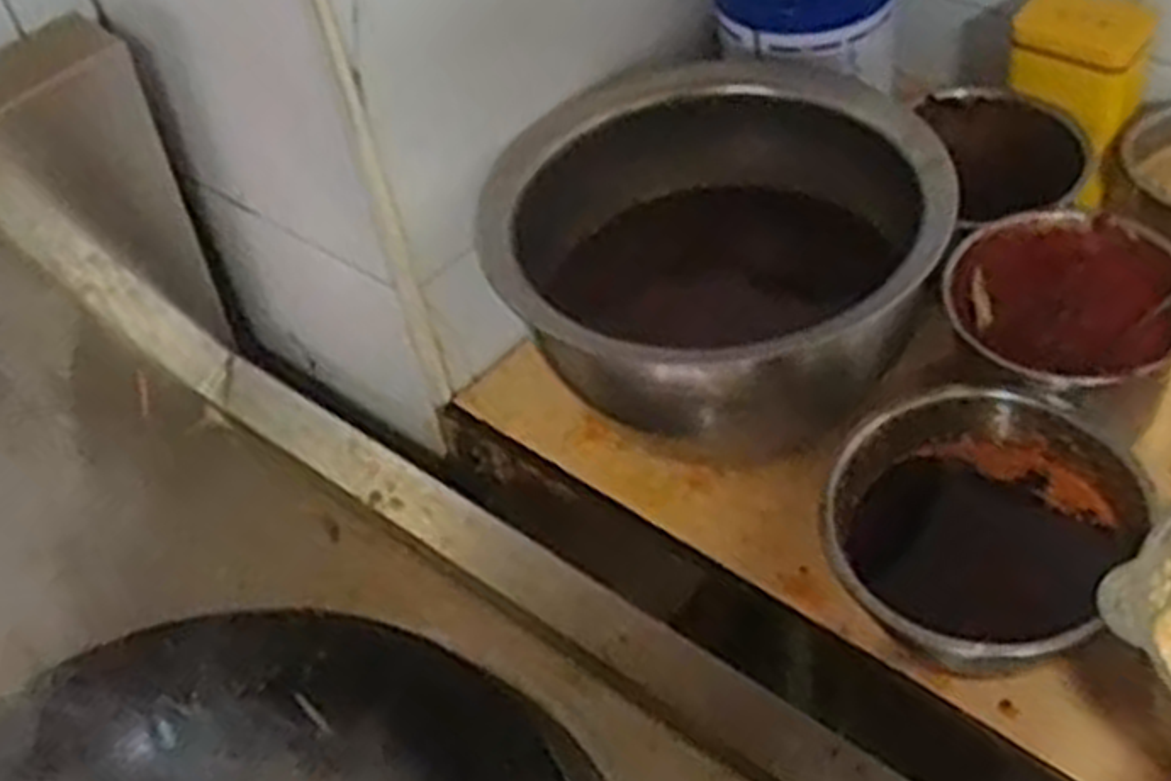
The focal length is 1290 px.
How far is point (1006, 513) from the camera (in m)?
0.713
